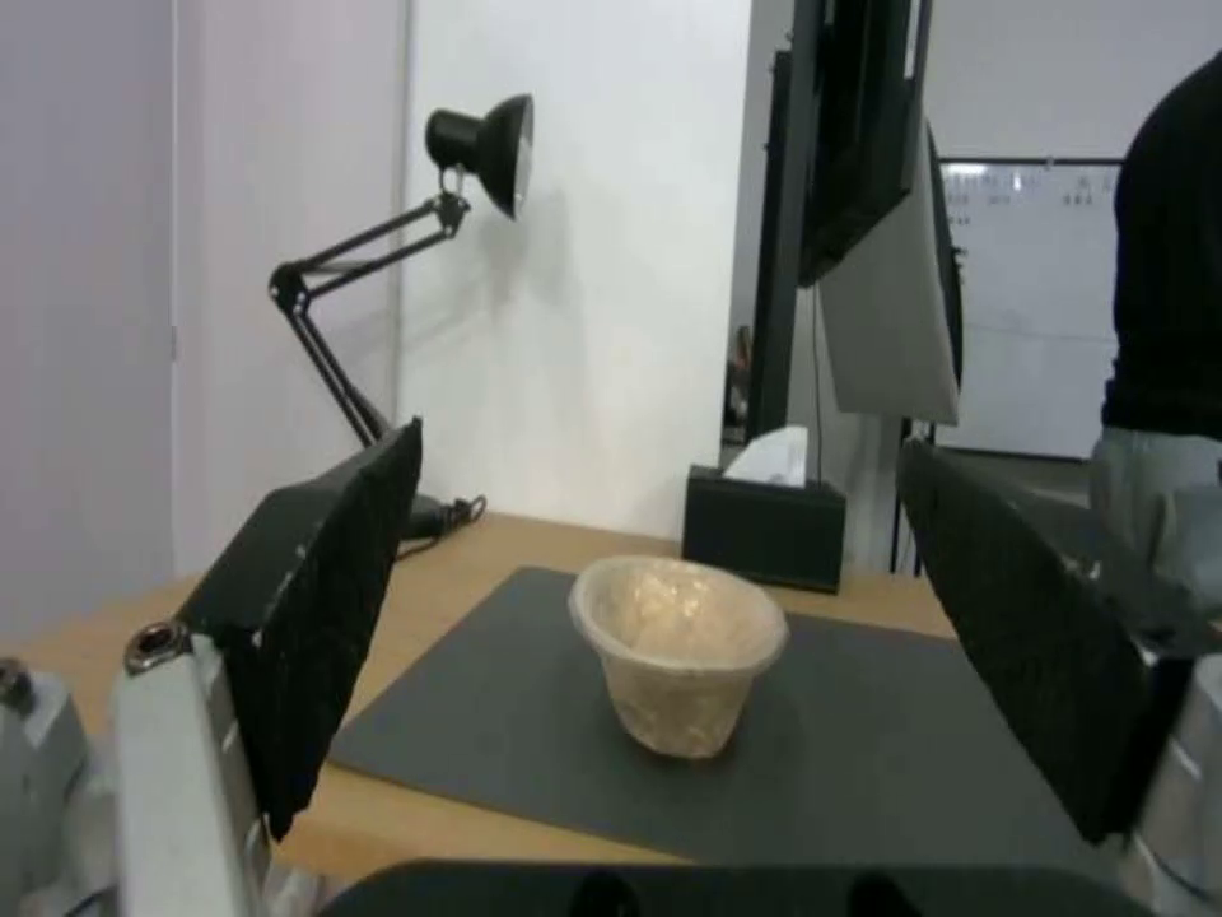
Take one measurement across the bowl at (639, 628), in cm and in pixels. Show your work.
Real size ≈ 13.6 cm
Opposite edges: (572, 589), (748, 694)
Apparent size = √((748 - 572)² + (694 - 589)²) = 205 px
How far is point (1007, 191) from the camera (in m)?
2.61
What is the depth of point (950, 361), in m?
1.78
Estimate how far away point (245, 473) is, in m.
1.06
